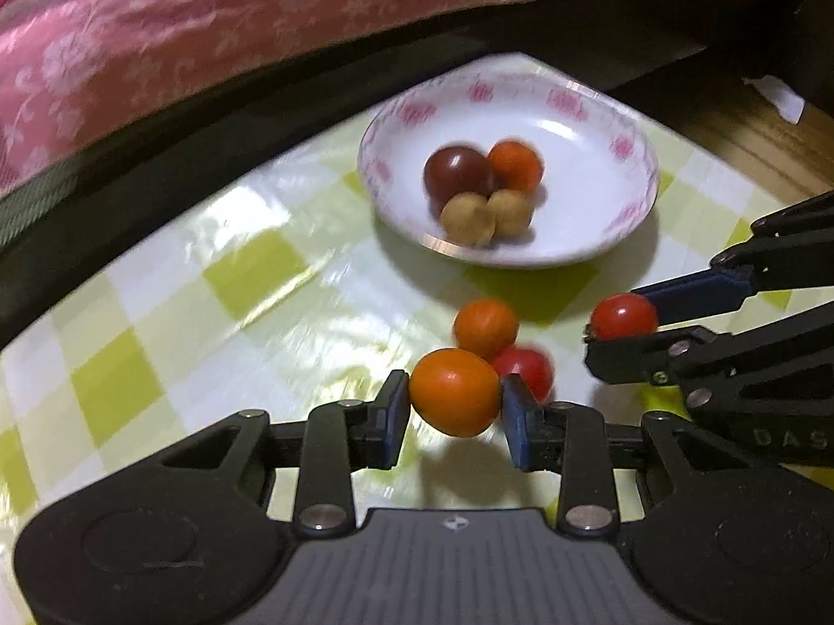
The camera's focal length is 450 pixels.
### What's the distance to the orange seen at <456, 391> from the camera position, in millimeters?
141mm

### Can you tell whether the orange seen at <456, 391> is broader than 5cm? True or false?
False

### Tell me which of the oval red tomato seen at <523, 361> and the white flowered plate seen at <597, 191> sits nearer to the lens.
The oval red tomato

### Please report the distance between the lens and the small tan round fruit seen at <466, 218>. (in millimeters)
228mm

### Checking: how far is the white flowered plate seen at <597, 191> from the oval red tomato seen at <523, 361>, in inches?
5.6in

